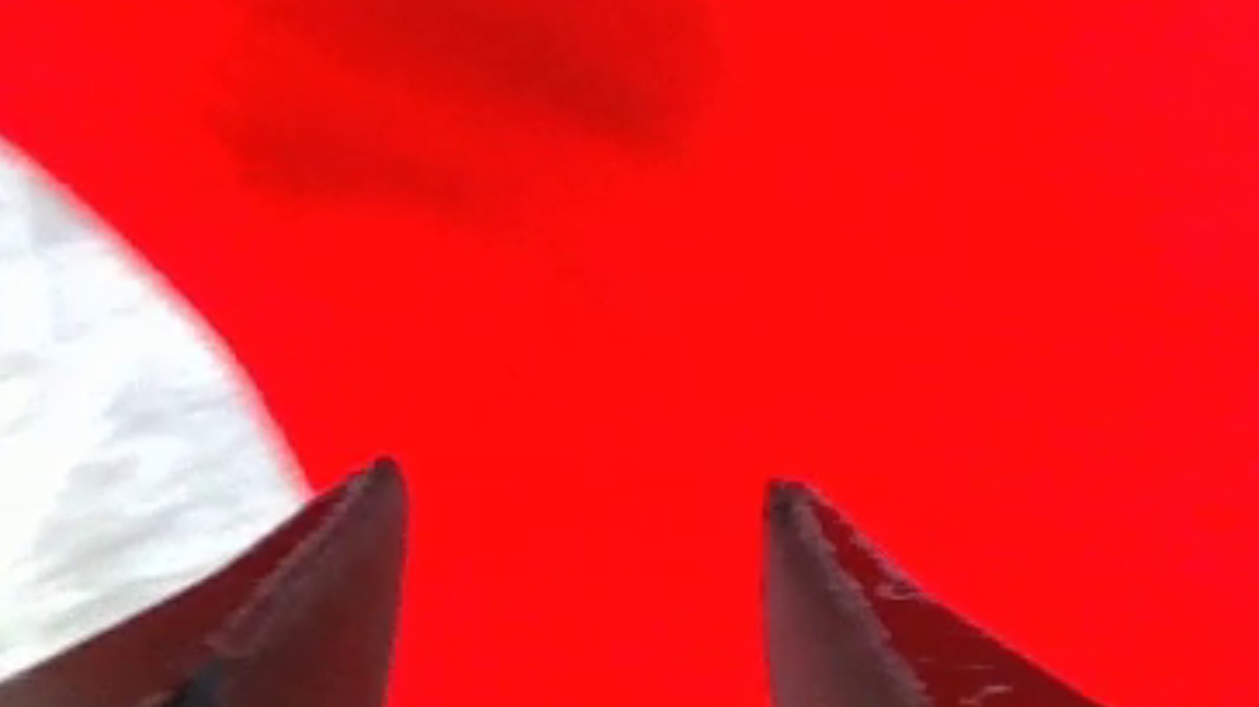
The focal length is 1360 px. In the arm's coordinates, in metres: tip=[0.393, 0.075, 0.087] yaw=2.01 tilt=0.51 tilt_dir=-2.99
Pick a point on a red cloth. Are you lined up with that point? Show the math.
Red cloth: at (1042, 32)
Spot straight below the gripper: (526, 278)
Offset right in the picture: about 0.083 m
Offset up in the picture: about 0.037 m
Picture right, in the arm's axes = (cos(yaw), sin(yaw)) = (cos(2.01), sin(2.01)) = (-0.425, 0.905)
Picture up, in the arm's axes = (-sin(yaw), cos(yaw)) = (-0.905, -0.425)
Move = offset right * picture right + offset up * picture up = 0.083 * (-0.425, 0.905) + 0.037 * (-0.905, -0.425) = (-0.069, 0.059) m
New position = tip + move = (0.393, 0.075) + (-0.069, 0.059) = (0.324, 0.134) m
Length of the move = sqrt((-0.069)^2 + 0.059^2) = 0.091 m
Lined up (within 0.02 m)? 0.091 >= 0.02, so no
